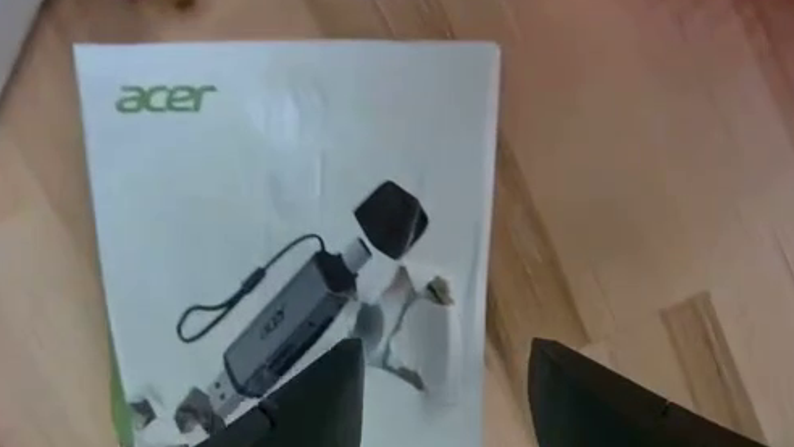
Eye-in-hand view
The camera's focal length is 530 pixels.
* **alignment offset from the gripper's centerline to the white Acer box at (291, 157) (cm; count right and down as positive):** [-3.7, -3.9]
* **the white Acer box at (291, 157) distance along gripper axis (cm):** 2.7
